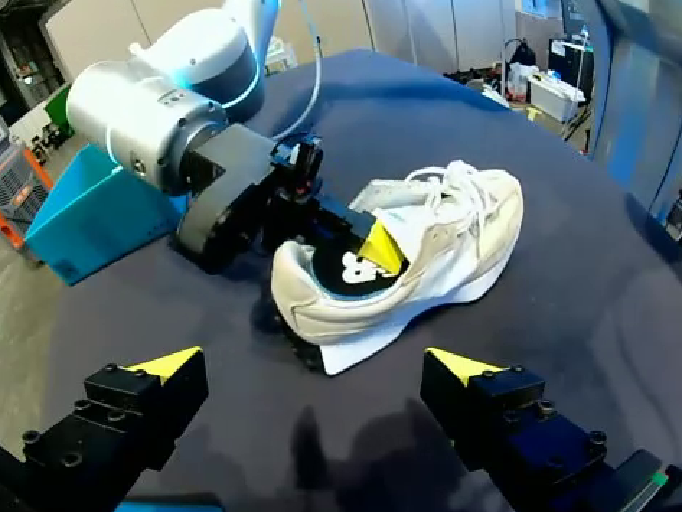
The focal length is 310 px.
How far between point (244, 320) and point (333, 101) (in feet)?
1.773

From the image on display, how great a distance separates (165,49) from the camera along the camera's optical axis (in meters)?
0.220

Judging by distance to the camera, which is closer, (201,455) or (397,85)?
(201,455)

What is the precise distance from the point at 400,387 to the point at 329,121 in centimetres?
50.6

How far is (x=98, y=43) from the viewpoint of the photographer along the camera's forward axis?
1.341m

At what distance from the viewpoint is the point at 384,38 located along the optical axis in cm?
184.1

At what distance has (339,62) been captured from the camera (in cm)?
85.6

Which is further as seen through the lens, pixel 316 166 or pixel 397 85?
pixel 397 85

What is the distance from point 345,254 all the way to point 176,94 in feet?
0.648

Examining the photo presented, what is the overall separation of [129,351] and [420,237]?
368 mm

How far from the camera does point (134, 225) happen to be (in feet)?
1.337

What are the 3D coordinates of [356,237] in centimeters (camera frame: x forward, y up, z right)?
(22.0, 1.3, 1.1)

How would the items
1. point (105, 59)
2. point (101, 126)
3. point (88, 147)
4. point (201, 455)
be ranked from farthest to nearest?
1. point (105, 59)
2. point (88, 147)
3. point (201, 455)
4. point (101, 126)

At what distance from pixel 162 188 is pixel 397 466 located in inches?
11.94

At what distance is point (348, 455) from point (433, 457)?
0.069 m

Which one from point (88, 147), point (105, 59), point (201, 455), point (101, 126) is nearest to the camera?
point (101, 126)

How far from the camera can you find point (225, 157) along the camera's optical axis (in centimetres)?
20.2

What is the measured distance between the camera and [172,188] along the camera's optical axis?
0.229m

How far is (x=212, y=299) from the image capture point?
0.342 metres

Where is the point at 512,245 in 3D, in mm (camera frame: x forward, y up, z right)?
(269, 8, 171)

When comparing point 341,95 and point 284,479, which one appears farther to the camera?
point 341,95

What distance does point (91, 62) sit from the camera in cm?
142.1

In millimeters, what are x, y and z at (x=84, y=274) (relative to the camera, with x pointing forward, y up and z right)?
(417, -44, -472)
